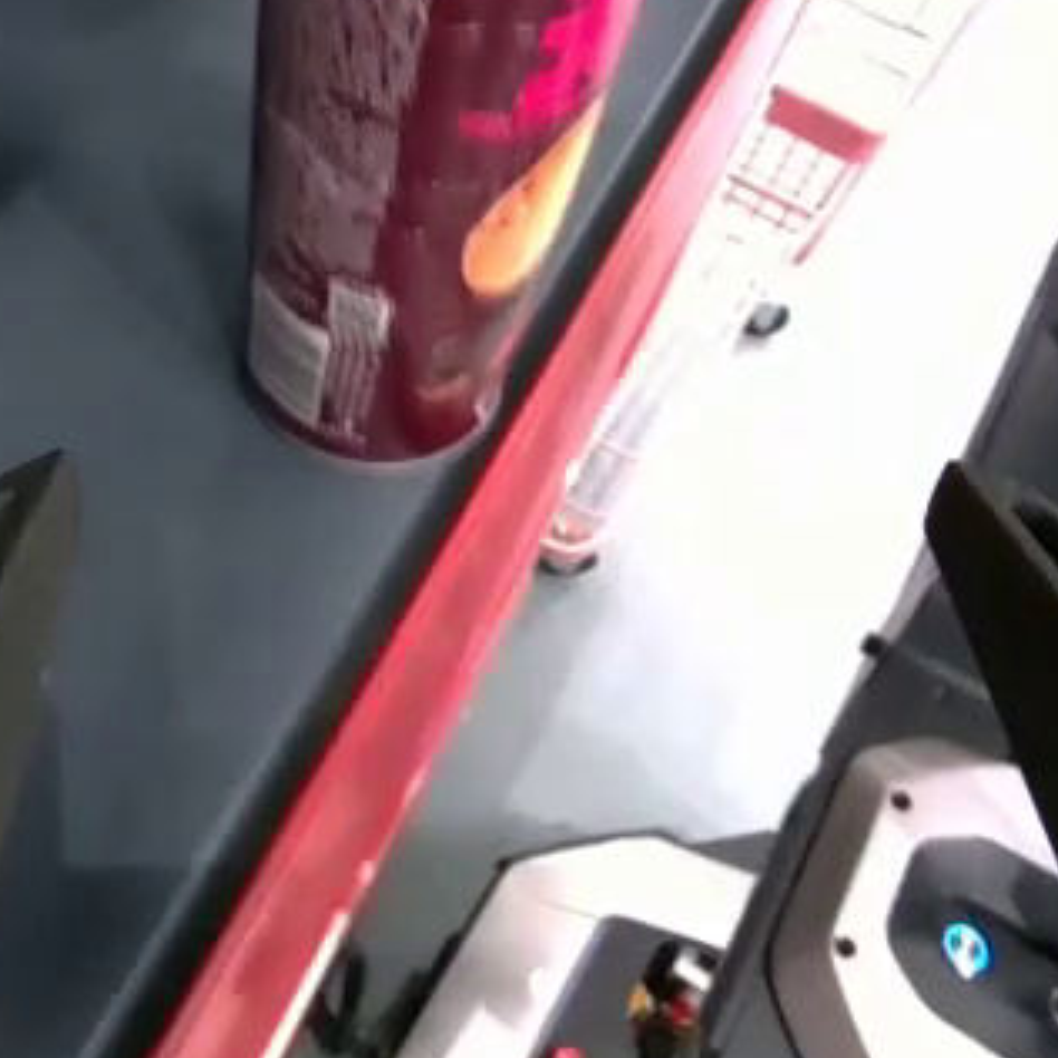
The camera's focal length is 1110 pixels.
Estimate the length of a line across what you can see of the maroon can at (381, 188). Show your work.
Physical span: about 5.9 cm
Edge pixels: (258, 184), (569, 196)
Apparent span = sqrt((569 - 258)^2 + (196 - 184)^2) = 311 px
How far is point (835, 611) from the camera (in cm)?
142.3
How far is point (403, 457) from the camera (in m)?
0.268
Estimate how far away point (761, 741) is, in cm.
131.5
